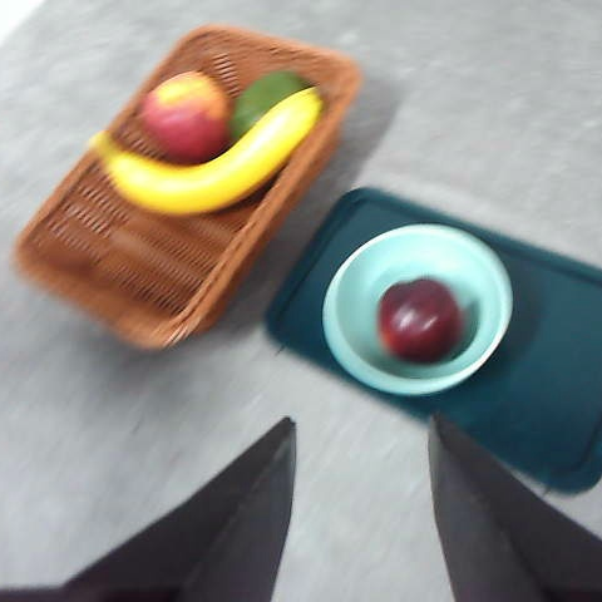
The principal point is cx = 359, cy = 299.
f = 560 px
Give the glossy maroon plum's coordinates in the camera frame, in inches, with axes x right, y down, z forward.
(1.6, 0.5, 14.3)
